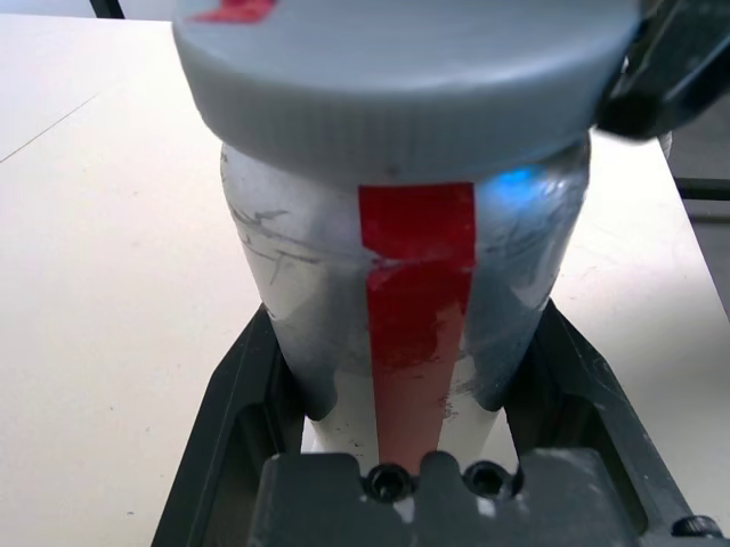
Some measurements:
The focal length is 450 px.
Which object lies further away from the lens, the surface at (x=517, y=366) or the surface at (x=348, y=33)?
surface at (x=517, y=366)
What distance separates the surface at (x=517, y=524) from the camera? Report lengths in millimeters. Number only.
55
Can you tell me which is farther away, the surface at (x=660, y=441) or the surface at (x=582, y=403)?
surface at (x=660, y=441)
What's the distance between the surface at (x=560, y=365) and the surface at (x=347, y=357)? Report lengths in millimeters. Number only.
41
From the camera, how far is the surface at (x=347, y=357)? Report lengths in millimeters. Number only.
74
